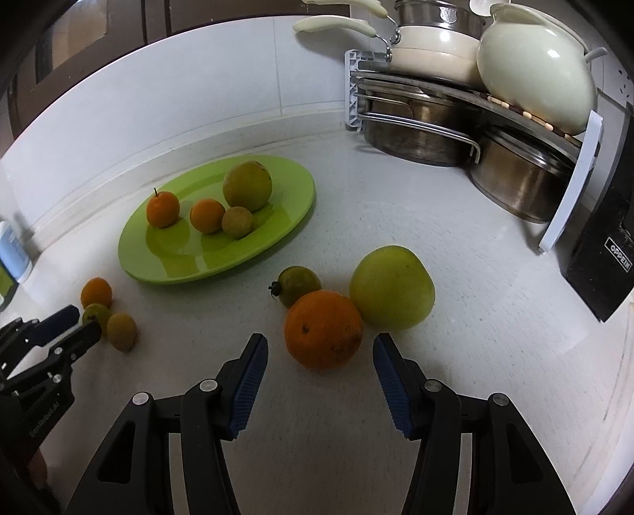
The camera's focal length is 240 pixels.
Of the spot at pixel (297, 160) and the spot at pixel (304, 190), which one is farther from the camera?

My answer is the spot at pixel (297, 160).

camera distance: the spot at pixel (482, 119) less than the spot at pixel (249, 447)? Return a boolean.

false

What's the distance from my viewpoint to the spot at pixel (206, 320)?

The camera is 15.4 cm from the spot at pixel (206, 320).

